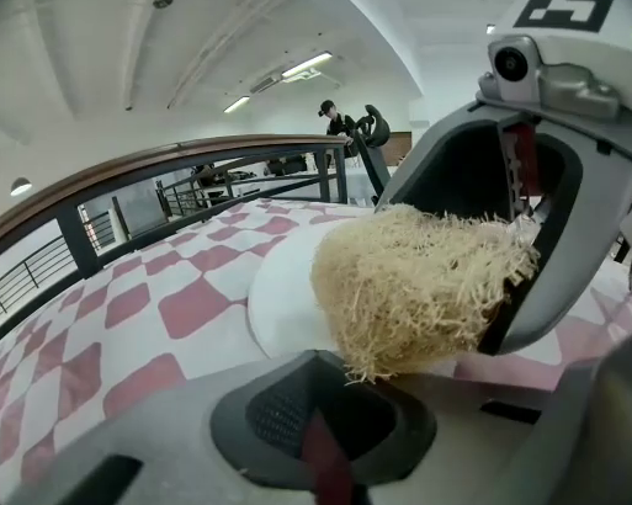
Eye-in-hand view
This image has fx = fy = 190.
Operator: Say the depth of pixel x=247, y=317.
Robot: 15.2 cm
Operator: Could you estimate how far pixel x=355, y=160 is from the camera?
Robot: 230.7 cm
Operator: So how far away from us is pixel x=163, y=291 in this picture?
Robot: 19.7 cm
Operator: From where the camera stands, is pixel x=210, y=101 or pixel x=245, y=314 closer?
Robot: pixel x=245, y=314
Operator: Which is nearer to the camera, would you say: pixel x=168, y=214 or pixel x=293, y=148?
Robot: pixel x=293, y=148
